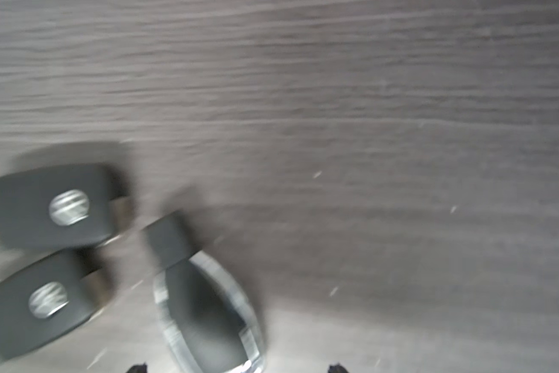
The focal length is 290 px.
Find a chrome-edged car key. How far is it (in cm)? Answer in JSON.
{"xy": [206, 316], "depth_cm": 11.5}
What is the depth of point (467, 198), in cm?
11.0
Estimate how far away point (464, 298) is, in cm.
11.2
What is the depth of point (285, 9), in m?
0.12
